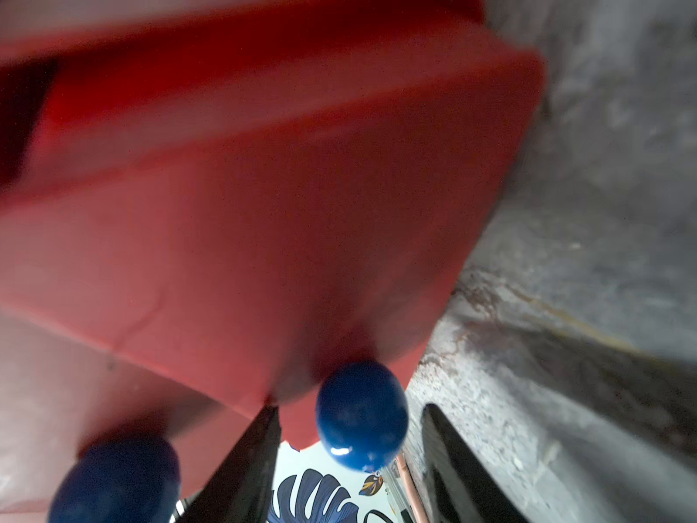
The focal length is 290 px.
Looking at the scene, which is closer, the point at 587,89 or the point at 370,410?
the point at 587,89

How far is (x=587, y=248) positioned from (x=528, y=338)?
0.029 metres

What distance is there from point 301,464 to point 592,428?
2.265ft

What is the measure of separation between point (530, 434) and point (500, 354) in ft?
0.072

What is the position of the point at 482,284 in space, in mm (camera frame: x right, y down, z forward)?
(36, 6, 79)

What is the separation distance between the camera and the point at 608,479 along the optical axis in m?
0.062

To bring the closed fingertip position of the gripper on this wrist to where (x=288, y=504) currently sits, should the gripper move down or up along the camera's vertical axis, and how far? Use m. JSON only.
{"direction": "down", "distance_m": 0.421}

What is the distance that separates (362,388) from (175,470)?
66mm

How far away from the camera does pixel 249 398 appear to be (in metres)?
0.091

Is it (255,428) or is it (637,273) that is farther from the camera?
(255,428)

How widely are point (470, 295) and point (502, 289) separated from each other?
1.5 centimetres

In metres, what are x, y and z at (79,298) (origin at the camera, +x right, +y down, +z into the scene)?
(-0.046, 0.006, 0.050)

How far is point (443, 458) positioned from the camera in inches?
3.06

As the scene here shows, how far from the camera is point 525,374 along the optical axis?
0.076 meters

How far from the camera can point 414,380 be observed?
173mm

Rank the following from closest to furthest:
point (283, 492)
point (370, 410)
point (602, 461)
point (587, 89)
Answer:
point (587, 89)
point (602, 461)
point (370, 410)
point (283, 492)

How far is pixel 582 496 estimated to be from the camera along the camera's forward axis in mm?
71

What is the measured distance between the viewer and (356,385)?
8.8 centimetres

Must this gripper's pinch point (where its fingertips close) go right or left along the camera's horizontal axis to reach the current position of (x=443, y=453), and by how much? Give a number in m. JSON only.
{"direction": "right", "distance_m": 0.024}

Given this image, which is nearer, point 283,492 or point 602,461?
point 602,461

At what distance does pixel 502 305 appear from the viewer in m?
0.075

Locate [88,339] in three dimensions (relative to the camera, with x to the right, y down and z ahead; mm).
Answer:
(-50, 14, 57)

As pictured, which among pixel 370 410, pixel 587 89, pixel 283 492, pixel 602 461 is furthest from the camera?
pixel 283 492

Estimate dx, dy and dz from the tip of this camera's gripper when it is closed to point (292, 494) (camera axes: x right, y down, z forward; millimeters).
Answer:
(-119, 404, 523)

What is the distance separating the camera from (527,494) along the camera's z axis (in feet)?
0.315

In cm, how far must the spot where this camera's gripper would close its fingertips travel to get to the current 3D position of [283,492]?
66.7
